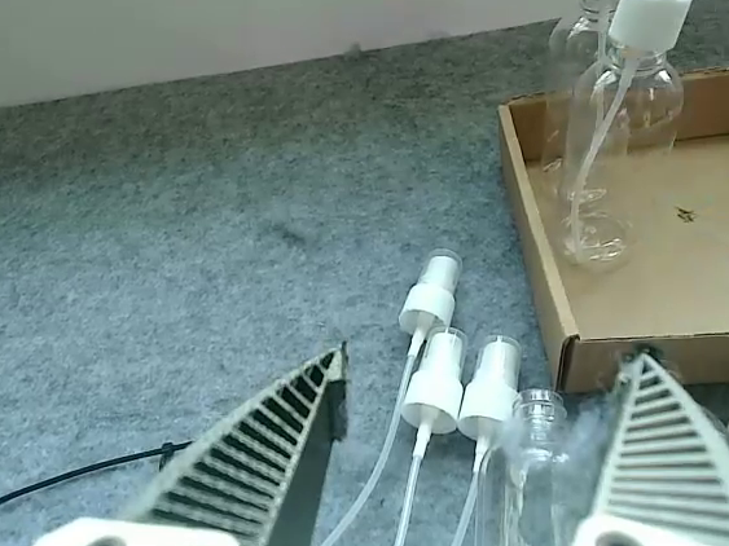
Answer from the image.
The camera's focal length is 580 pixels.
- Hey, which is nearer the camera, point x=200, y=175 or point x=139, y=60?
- Should be point x=200, y=175.
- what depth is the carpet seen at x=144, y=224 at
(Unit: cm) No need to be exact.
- It's roughly 35 cm from the lens.
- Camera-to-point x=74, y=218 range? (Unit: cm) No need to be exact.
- 37 cm, roughly.
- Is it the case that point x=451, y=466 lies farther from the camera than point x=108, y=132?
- no
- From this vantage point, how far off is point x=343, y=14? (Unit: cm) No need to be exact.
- Roughly 43 cm.
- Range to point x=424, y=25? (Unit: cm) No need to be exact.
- Somewhere near 43 cm.
